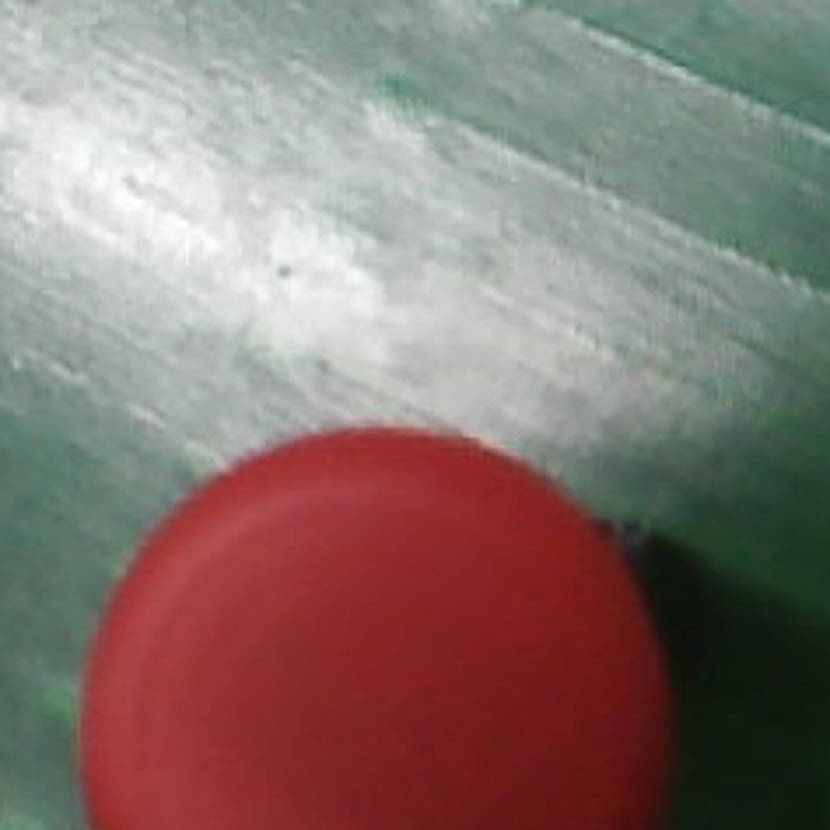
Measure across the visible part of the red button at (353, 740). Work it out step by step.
Actual size ≈ 3.8 cm
Edge pixels: (82, 740), (667, 740)
Size in the image = 667 - 82 = 585 px
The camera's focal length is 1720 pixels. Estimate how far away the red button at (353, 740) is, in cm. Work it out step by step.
Distance = focal length × actual size / size in the image = 1720 × 3.8 / 585 = 11.2 cm
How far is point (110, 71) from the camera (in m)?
0.187
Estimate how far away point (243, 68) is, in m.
0.186
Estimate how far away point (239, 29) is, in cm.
18.6
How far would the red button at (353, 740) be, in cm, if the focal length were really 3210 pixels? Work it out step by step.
Distance = focal length × actual size / size in the image = 3210 × 3.8 / 585 = 20.9 cm
